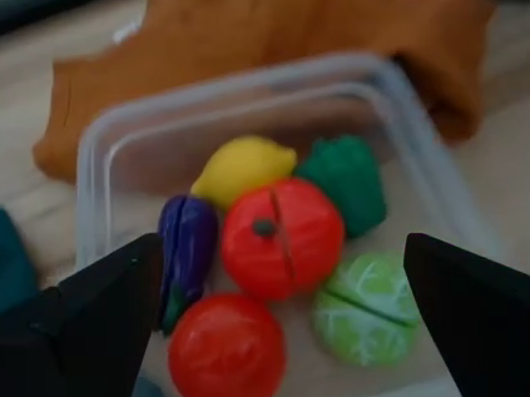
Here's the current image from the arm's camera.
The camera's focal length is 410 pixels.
Q: To crop the produce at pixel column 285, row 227 out of this picture while leaving the purple aubergine in, which edge, left or right, should the crop come from?
A: right
Q: If you cropped inward from the right edge of this photo, which would be cut off first, the tupperware or the yellow lemon?
A: the tupperware
Q: Which way, leftward or rightward in the camera's view, must the yellow lemon be slid to knock into the tupperware?
A: rightward
Q: If the purple aubergine shifted slightly left in the frame, would the horizontal distance between the purple aubergine and the green pepper at pixel column 340, row 164 shrink?
A: no
Q: Suppose the gripper picks items starting from the bottom of the frame and working up. Which of the produce or the green pepper at pixel column 340, row 164 does it pick first?
A: the produce
